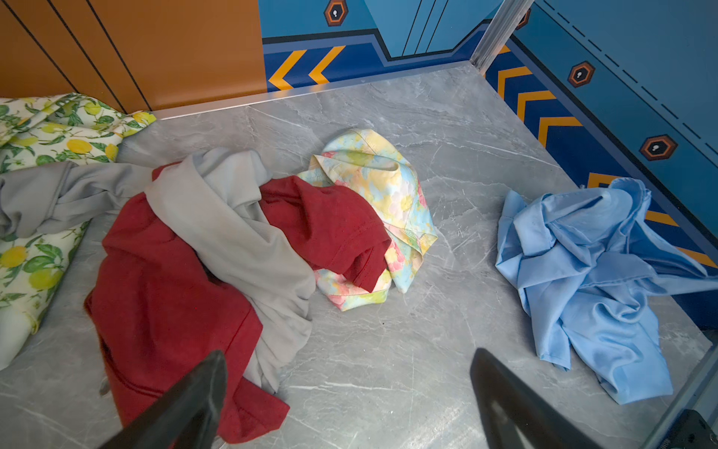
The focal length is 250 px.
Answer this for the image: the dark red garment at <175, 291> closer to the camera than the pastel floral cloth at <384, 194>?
Yep
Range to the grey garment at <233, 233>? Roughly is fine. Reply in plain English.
I'd say 9 inches.
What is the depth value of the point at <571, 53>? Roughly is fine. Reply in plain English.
The camera is 21 inches from the point at <571, 53>.
